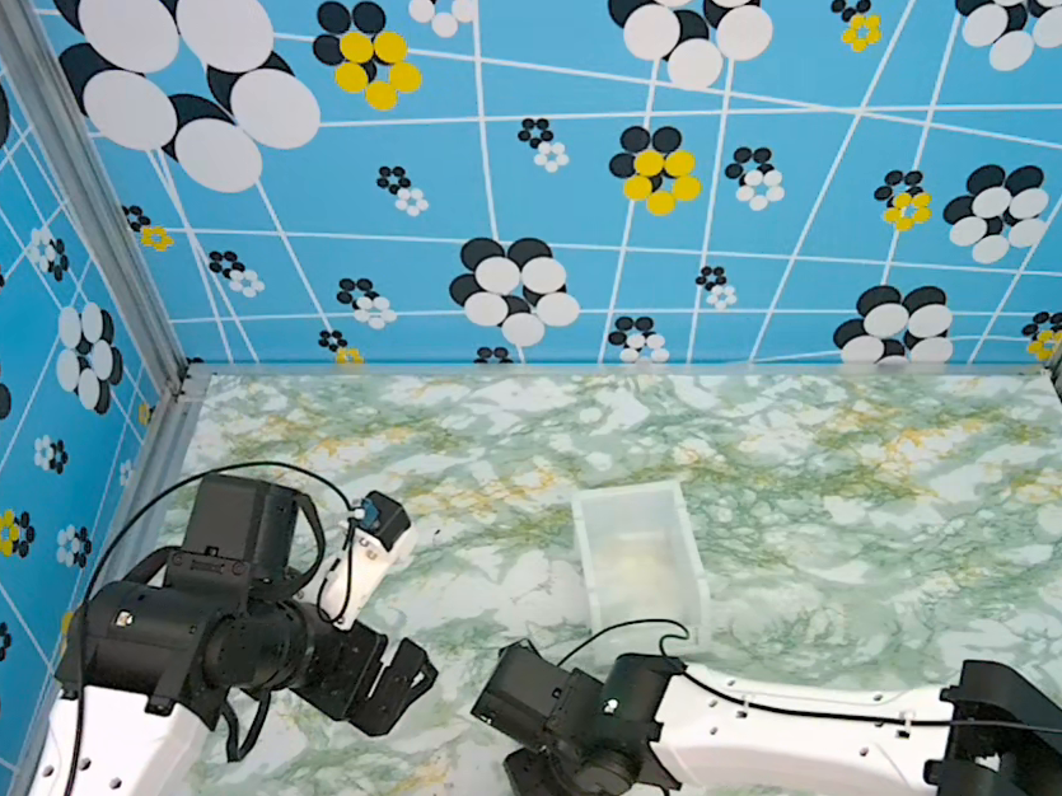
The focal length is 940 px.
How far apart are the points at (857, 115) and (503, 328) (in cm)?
49.4
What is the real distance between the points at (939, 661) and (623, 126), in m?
0.650
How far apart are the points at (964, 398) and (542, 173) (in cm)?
60.7
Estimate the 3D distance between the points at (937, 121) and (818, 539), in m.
0.469
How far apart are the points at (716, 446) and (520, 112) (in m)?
0.451
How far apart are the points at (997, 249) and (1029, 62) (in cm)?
23.6
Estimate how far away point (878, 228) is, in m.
1.106
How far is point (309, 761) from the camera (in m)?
0.905
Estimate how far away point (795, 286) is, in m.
1.169
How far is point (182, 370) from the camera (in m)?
1.251
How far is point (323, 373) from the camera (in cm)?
123.9
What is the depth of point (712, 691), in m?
0.581
